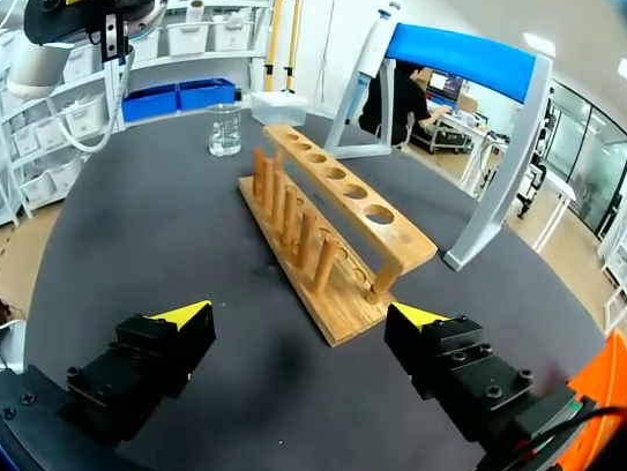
[request] how much farther is point (397, 77) compared to point (402, 152)
I need it in m. Tell me briefly.
[reply] 0.81 meters, approximately.
[request] Point (394, 144) closer than 0.8 meters to the lens? Reply YES or NO.
[reply] NO
[request] What is the depth value of point (275, 358) in m? Tell me briefly.
[reply] About 0.16 meters.
[request] Which is nearer in depth, point (258, 91) or point (202, 47)? Answer in a sentence.
[reply] Point (202, 47) is nearer the lens.
[request] Give me the depth of point (331, 64). I need it in m. Answer in a sentence.
[reply] The camera is 2.20 meters from point (331, 64).
[request] How distant is point (258, 91) from point (275, 358) in m? Tell me briefly.
[reply] approx 2.35 meters
